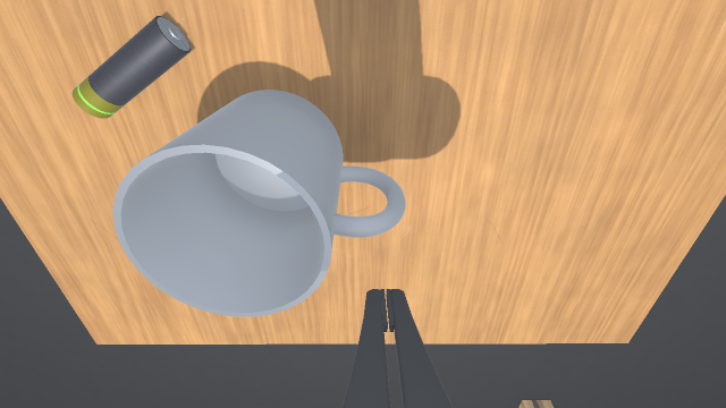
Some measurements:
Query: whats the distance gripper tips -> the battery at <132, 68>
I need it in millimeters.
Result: 178 mm
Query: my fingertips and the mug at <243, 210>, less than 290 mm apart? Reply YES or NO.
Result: YES
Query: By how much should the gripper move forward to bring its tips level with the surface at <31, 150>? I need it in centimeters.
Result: 12.4 cm
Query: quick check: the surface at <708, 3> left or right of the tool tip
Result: right
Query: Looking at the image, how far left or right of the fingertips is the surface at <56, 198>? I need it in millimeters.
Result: left 233 mm
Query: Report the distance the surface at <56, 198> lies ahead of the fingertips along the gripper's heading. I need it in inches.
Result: 4.9 in
